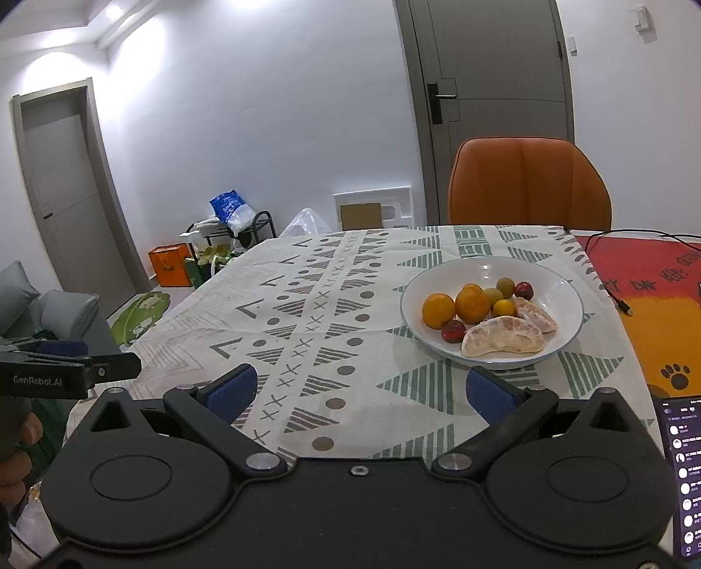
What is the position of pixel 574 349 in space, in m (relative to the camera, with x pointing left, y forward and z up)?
(-0.227, 0.288, -0.064)

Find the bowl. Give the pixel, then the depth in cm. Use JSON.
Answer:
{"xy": [565, 288], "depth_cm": 32.8}

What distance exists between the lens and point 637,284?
36.2 centimetres

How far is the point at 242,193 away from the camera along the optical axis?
2030 mm

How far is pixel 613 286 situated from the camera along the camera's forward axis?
1.220 feet

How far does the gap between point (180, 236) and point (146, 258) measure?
0.750m

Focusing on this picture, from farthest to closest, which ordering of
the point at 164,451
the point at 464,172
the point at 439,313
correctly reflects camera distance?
the point at 464,172
the point at 439,313
the point at 164,451

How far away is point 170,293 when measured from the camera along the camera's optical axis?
7.755 feet

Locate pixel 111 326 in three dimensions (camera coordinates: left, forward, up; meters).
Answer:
(1.987, 2.044, -0.301)

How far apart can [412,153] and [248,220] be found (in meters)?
1.078

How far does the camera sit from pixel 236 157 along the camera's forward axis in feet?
6.269

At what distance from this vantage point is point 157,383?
0.342 metres

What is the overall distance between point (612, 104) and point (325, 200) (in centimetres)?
164.9

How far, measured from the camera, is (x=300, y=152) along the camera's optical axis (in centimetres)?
180.7

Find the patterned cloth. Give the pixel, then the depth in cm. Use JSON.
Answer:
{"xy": [307, 307], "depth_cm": 44.8}

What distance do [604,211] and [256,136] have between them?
1.877 metres

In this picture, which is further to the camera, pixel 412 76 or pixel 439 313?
pixel 412 76

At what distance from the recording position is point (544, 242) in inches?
19.95
